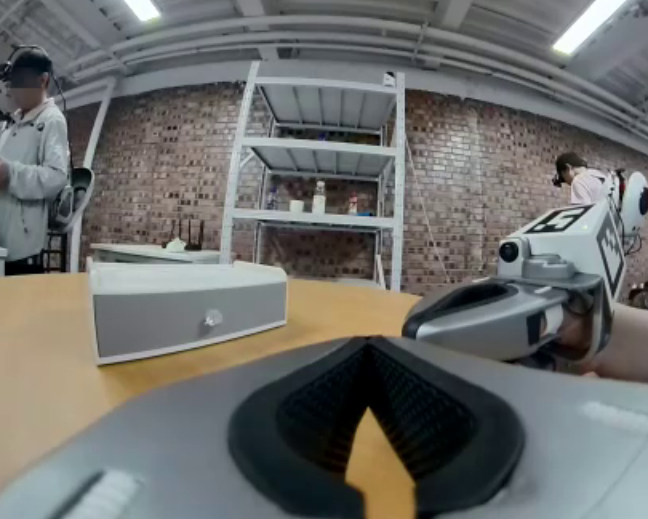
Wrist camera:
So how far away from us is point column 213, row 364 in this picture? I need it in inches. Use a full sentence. The estimated depth of point column 213, row 364 from the camera is 10.1in.
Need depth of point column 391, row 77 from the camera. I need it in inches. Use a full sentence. From the lens, point column 391, row 77 is about 47.6in away.
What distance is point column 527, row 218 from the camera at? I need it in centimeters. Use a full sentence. Along the camera's viewing axis, point column 527, row 218 is 188.0cm out.
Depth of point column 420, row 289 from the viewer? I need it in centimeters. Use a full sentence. Point column 420, row 289 has a depth from the camera of 197.7cm.
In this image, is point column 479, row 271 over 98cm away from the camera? Yes.
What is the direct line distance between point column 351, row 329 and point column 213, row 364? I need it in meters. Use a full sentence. A straight line from point column 351, row 329 to point column 213, row 364 would be 0.222m long.
